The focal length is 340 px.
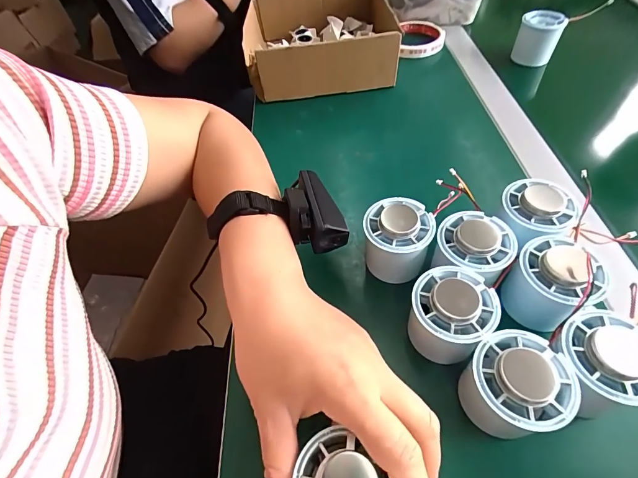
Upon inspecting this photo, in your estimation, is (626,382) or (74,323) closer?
(626,382)

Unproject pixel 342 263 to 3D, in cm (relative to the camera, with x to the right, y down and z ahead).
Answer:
(2.2, 2.2, 31.5)

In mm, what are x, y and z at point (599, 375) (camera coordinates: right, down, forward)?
(160, 78, 192)

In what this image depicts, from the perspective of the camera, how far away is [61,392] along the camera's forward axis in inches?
7.43

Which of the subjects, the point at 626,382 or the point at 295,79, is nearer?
the point at 626,382

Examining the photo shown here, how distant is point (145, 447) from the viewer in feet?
1.508

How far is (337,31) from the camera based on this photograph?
0.504 meters

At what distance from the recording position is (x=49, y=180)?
207 mm

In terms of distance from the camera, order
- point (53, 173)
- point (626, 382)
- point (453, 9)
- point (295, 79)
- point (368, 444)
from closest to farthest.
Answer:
point (368, 444) < point (626, 382) < point (53, 173) < point (295, 79) < point (453, 9)

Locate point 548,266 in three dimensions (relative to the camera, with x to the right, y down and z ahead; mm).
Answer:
(158, 19, 234)

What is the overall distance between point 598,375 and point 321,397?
0.159m

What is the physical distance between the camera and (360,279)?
1.009ft

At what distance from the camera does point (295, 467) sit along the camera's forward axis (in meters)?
0.180

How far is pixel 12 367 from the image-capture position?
16.9 cm

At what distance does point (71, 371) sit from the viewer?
0.659 ft

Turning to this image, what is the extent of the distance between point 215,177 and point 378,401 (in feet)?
0.783

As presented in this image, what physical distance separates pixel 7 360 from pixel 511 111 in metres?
0.768

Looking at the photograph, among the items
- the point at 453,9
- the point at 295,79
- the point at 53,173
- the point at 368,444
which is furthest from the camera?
the point at 453,9

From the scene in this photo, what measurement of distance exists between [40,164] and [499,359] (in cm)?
29.0

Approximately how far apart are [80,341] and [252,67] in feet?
1.205

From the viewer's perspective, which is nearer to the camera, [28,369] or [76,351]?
[28,369]

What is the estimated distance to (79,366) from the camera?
209mm

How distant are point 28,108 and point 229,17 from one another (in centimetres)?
53.1
